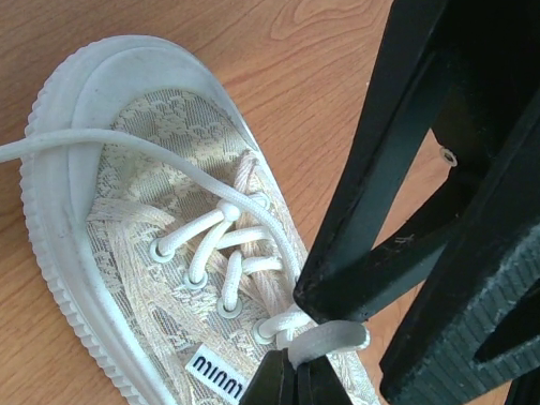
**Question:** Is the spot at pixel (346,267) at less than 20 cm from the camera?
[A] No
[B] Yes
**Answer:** [B]

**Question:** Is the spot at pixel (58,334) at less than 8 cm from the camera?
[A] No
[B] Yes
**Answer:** [A]

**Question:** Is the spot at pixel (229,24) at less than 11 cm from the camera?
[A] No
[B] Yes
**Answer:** [A]

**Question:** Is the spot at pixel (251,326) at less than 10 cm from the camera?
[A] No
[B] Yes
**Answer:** [A]

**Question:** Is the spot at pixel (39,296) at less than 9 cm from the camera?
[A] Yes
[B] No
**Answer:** [B]

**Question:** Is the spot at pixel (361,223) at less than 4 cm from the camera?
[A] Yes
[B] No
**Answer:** [B]

